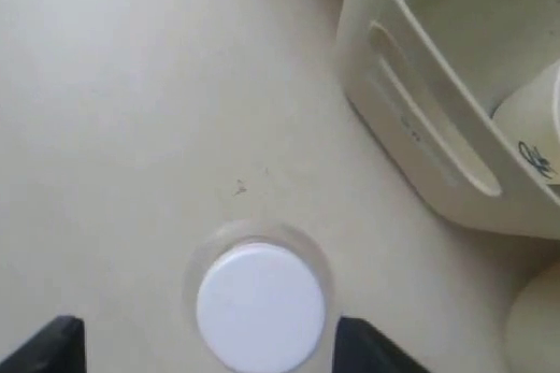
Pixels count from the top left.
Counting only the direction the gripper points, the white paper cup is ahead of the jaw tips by 0.137 m.
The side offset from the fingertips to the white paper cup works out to 0.143 m right.
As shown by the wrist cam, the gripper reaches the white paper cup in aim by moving up.
